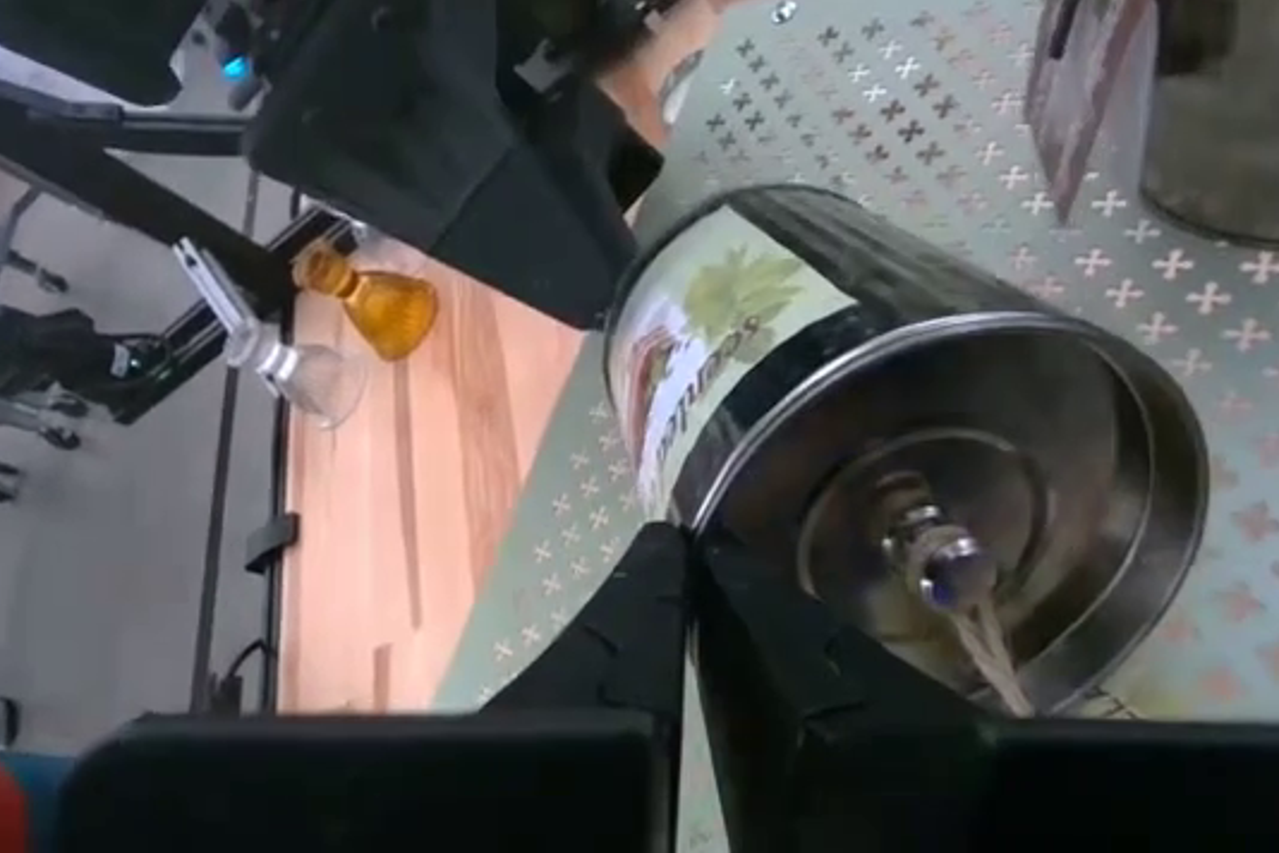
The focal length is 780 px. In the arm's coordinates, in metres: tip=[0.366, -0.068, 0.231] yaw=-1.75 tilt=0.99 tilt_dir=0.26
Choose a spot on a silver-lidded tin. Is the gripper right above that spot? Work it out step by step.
Silver-lidded tin: at (892, 422)
Going straight down, the gripper lands at: (874, 662)
Offset right in the image ≈ 0.030 m
Offset up in the image ≈ 0.017 m
Image right, in the arm's axes = (cos(yaw), sin(yaw)) = (cos(-1.75), sin(-1.75)) = (-0.178, -0.984)
Image up, in the arm's axes = (-sin(yaw), cos(yaw)) = (0.984, -0.178)
Move = offset right × image right + offset up × image up = 0.030 × (-0.178, -0.984) + 0.017 × (0.984, -0.178) = (0.011, -0.033) m
Target = tip + move = (0.366, -0.068) + (0.011, -0.033) = (0.377, -0.101) m
Distance to move = √(0.011² + (-0.033)²) = 0.035 m
Lined up (within 0.02 m)? 0.035 ≥ 0.02, so no
